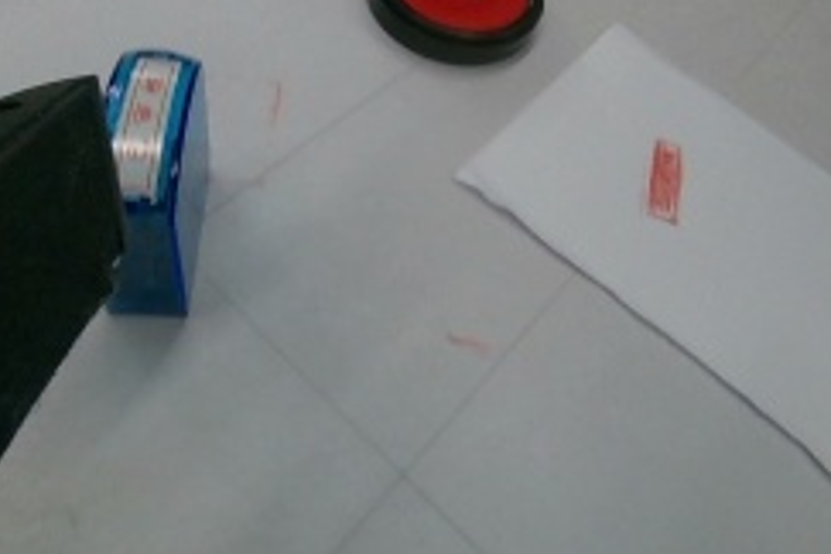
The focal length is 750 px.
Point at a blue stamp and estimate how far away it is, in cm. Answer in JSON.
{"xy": [162, 182], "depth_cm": 16.0}
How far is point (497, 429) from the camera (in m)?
0.20
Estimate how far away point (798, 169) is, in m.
0.29
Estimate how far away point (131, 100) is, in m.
0.17
